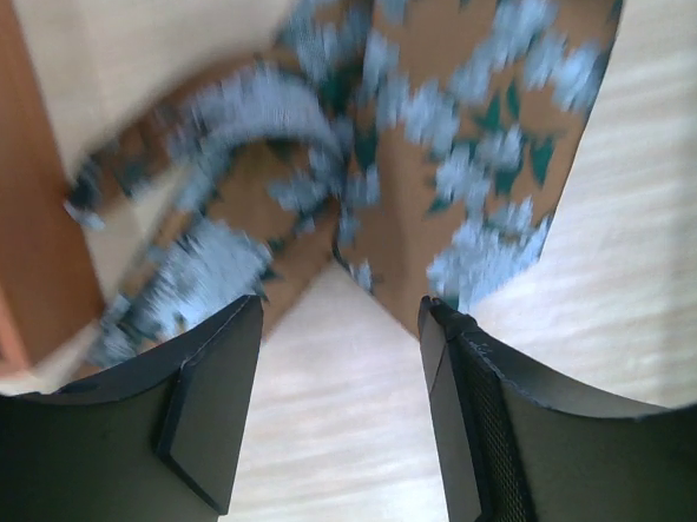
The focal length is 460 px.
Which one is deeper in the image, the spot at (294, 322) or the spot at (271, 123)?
spot at (294, 322)
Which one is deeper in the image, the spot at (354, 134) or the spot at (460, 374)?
spot at (354, 134)
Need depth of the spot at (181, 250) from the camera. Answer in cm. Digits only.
16.5
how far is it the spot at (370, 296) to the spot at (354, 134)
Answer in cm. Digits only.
6.4
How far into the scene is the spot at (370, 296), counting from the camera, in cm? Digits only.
18.4
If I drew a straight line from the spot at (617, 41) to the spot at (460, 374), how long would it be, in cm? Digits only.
13.1
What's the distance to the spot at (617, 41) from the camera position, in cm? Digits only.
15.5
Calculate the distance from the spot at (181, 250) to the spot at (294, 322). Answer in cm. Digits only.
5.3
